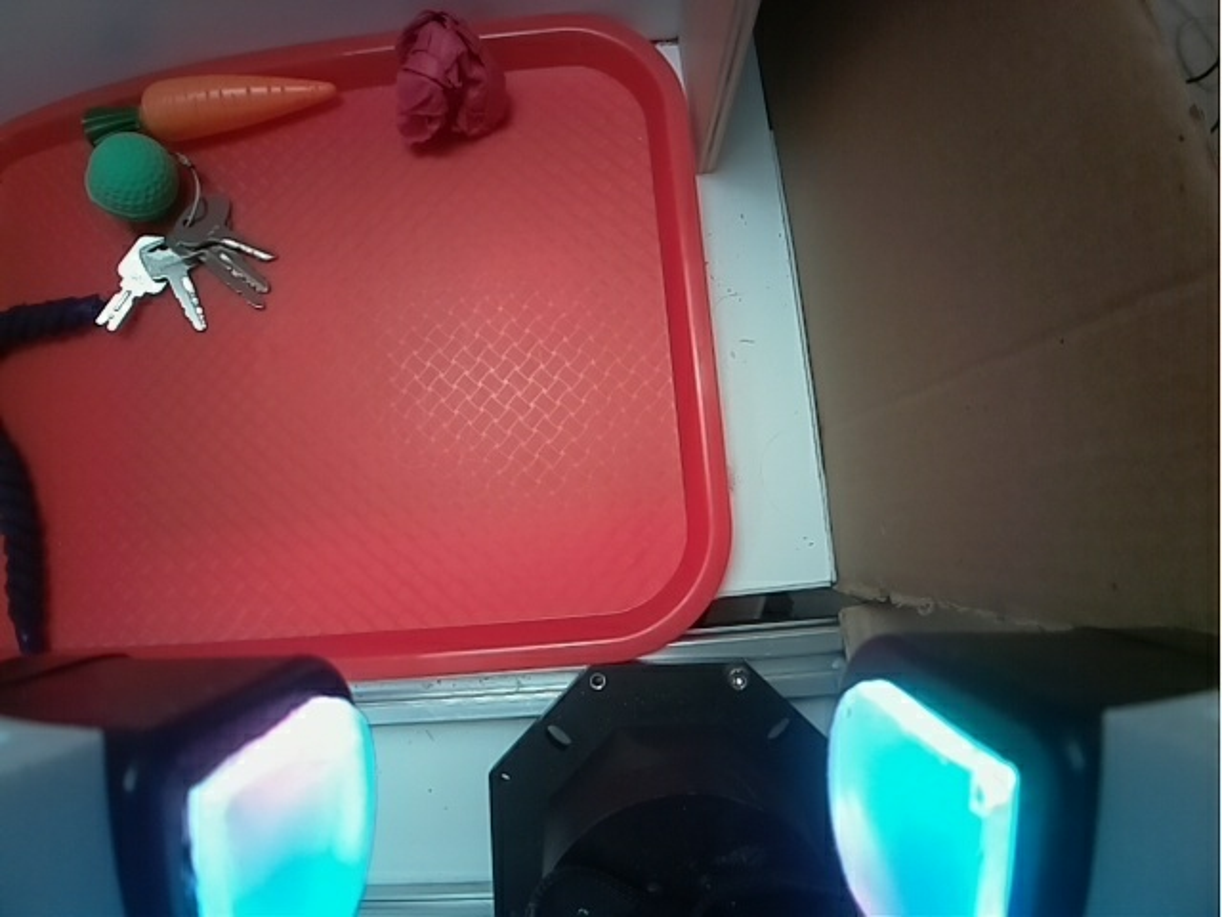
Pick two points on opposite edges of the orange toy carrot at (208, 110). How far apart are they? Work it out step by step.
Actual size ≈ 2.8 cm
Endpoints: (205, 75), (211, 133)
Size in pixels = √((211 - 205)² + (133 - 75)²) = 58 px
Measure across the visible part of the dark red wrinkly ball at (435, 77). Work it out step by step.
Actual size ≈ 4.7 cm
Endpoints: (396, 87), (497, 63)
Size in pixels = √((497 - 396)² + (87 - 63)²) = 104 px
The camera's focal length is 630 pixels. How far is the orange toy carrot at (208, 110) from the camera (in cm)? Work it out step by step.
Distance = focal length · actual size / size in pixels = 630 · 2.8 / 58 = 30.4 cm
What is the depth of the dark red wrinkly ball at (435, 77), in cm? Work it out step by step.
Distance = focal length · actual size / size in pixels = 630 · 4.7 / 104 = 28.5 cm
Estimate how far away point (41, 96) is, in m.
0.291
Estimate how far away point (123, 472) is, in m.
0.288
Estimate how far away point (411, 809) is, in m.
0.283
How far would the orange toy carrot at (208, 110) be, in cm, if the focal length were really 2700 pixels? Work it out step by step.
Distance = focal length · actual size / size in pixels = 2700 · 2.8 / 58 = 130.3 cm
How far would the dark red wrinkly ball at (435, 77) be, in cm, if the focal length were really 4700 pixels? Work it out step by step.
Distance = focal length · actual size / size in pixels = 4700 · 4.7 / 104 = 212.4 cm
